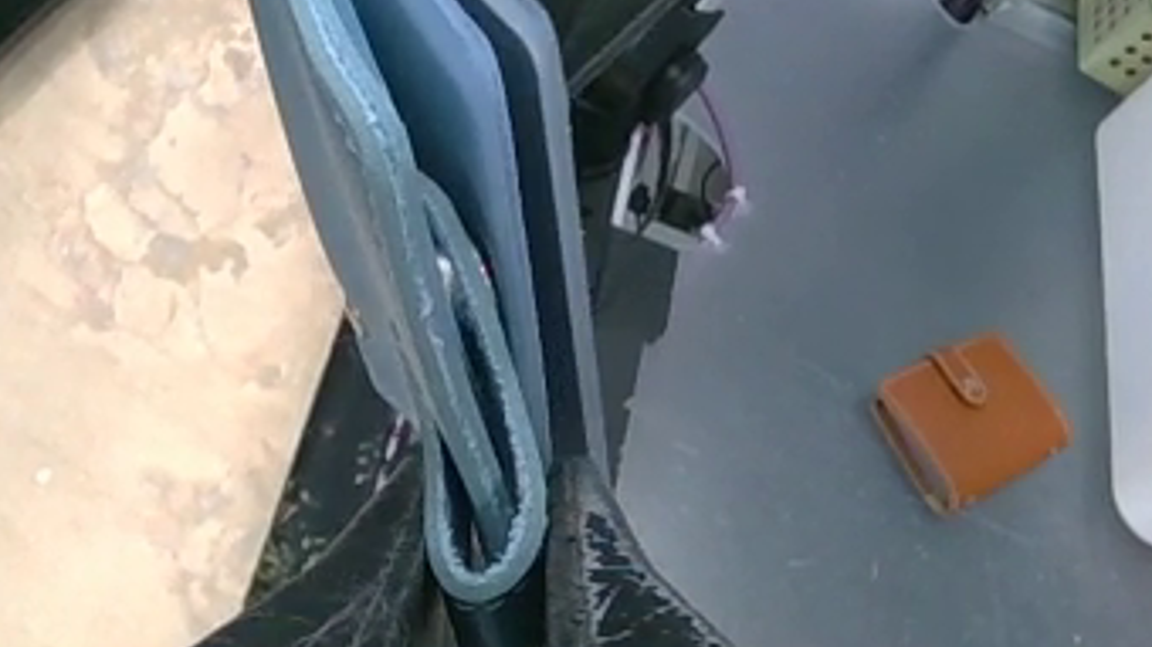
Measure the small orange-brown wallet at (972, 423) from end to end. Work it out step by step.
Actual span ≈ 8.0 cm
Edge pixels: (927, 356), (1010, 480)
Span in the image = √((1010 − 927)² + (480 − 356)²) = 149 px
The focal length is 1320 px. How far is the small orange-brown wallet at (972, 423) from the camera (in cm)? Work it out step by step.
Distance from the camera = focal length × actual span / span in the image = 1320 × 8.0 / 149 = 70.9 cm
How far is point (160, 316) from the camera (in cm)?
60.8
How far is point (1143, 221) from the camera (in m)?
0.82
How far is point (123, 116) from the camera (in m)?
0.66
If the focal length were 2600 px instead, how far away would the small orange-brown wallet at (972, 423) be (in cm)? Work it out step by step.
Distance from the camera = focal length × actual span / span in the image = 2600 × 8.0 / 149 = 139.6 cm
